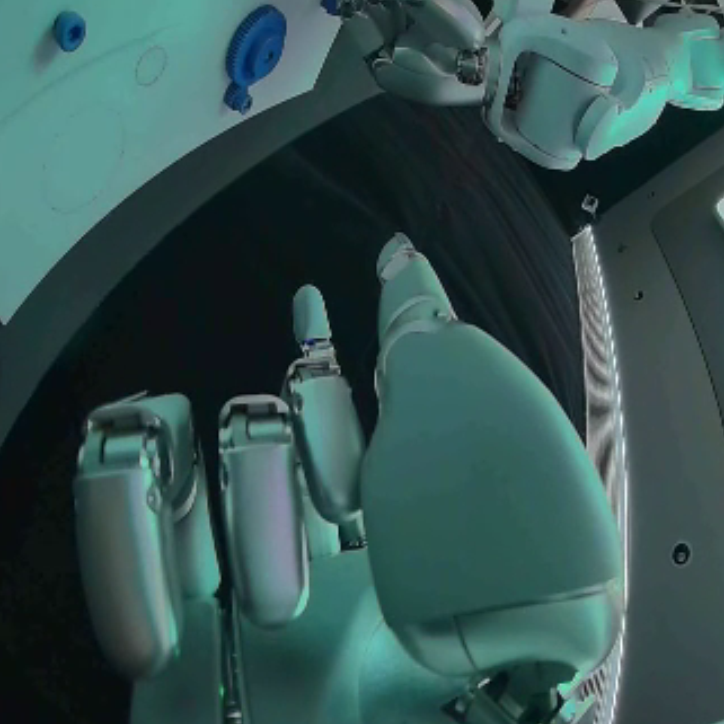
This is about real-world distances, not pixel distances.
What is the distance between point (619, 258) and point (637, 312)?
59.7 cm

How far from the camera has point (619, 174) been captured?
1950 millimetres

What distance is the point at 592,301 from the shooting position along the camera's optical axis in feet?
5.89

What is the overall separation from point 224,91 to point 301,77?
0.419 ft

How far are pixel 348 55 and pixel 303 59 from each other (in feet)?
0.47

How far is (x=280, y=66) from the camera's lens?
251 millimetres

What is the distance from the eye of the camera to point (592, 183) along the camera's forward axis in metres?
2.12

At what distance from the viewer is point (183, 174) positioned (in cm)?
25.9

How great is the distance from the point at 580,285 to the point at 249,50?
2590 millimetres

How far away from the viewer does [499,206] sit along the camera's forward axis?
4.664 feet

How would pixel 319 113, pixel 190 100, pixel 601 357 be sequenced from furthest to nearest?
1. pixel 601 357
2. pixel 319 113
3. pixel 190 100

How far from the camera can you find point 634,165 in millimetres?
1833

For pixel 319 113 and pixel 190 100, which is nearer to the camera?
pixel 190 100

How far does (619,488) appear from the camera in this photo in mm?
1001

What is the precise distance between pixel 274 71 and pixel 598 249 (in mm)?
2772

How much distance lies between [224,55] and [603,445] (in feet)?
5.66

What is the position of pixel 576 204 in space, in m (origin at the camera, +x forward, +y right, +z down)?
(2.279, 1.998, -1.217)

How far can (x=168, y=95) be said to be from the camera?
160 mm

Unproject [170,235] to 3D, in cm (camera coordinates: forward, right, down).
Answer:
(29.9, -21.9, -11.5)

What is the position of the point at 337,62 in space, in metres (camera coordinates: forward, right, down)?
(0.357, -0.042, -0.344)

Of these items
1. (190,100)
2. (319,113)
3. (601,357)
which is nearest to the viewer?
(190,100)

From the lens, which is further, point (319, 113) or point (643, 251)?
point (643, 251)
